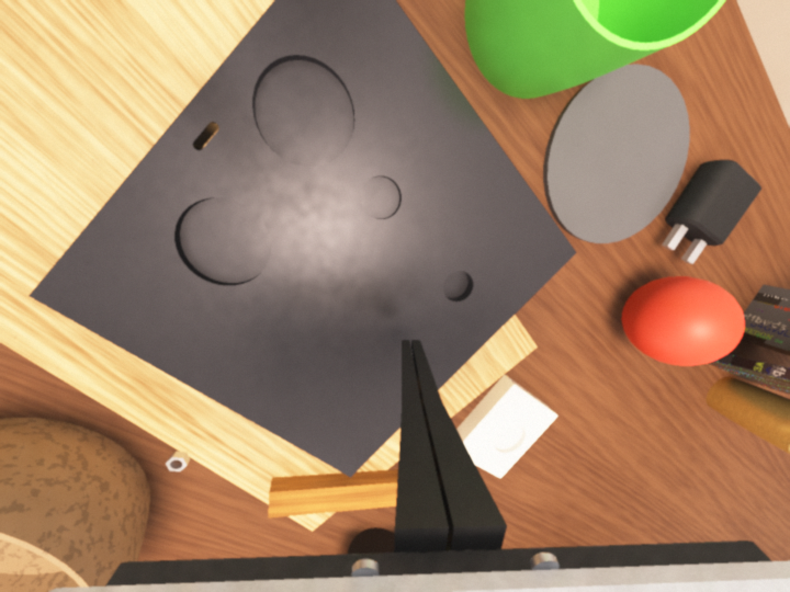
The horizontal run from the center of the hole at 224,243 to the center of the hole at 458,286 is 12.3 cm.
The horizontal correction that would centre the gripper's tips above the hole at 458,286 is 4.0 cm.
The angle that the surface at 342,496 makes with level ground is 0°.
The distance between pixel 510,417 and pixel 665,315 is 11.2 cm.
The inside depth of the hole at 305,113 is 0.5 cm.
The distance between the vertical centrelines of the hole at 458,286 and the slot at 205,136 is 14.1 cm.
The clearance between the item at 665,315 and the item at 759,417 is 10.3 cm.
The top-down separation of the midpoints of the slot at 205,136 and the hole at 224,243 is 4.6 cm.
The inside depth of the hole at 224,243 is 0.6 cm.
